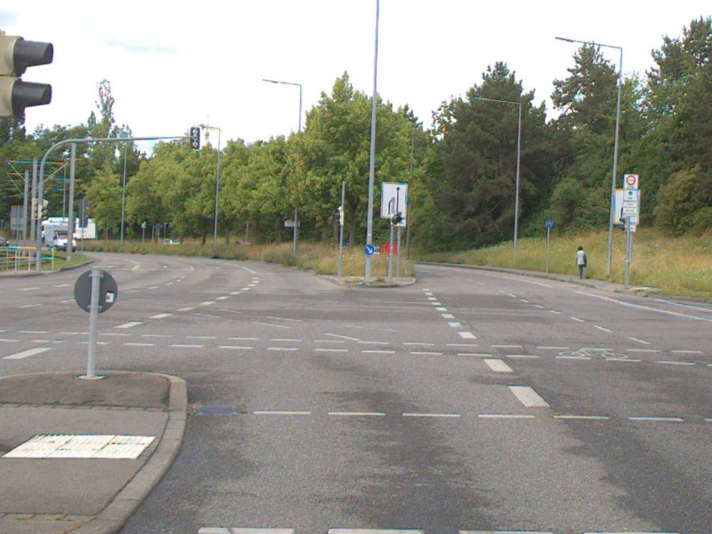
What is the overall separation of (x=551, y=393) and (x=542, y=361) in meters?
3.48

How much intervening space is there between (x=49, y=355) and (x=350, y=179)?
46.6 m

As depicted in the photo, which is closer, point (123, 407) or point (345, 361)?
point (123, 407)

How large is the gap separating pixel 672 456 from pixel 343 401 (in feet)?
12.1

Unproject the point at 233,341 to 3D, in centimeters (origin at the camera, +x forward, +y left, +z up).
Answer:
(1774, 191, -110)

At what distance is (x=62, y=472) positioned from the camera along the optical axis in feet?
24.2

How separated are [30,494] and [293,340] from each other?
36.8ft

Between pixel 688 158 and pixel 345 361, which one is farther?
pixel 688 158

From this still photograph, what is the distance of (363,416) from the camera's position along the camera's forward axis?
9.98 m

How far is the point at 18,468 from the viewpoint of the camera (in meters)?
7.37

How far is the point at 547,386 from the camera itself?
12204 mm

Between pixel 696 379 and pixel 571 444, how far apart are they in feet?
15.4

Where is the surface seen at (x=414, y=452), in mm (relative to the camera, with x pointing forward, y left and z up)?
(8336, -436, -1313)

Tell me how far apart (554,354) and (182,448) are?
8842mm

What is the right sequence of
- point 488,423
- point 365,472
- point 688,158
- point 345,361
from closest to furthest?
1. point 365,472
2. point 488,423
3. point 345,361
4. point 688,158

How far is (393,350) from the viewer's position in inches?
645

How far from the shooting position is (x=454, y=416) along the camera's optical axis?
10.1 metres

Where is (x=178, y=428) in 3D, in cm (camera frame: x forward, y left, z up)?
(915, 142, -124)

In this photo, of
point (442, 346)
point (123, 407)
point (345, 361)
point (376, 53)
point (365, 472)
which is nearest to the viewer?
point (365, 472)

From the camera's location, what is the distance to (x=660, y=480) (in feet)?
24.1

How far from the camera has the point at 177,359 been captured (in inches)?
571

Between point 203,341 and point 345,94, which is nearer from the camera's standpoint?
point 203,341

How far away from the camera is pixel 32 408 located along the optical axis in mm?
10105
